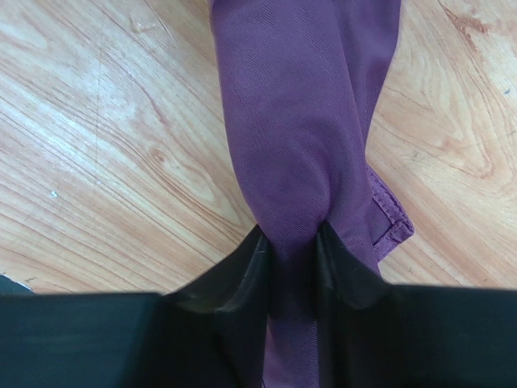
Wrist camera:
Operator: Given the gripper's current pointing direction, how far ahead of the fingertips is the purple napkin at (306, 49)?
Robot: 0.030 m.
